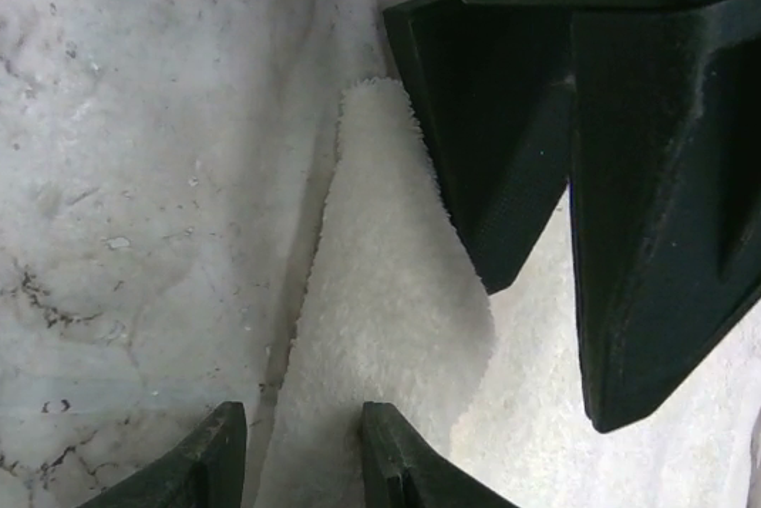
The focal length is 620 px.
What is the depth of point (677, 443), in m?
0.240
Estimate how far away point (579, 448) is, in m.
0.209
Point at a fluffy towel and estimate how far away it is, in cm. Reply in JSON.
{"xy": [397, 337], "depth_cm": 15.9}
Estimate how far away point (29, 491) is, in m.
0.141
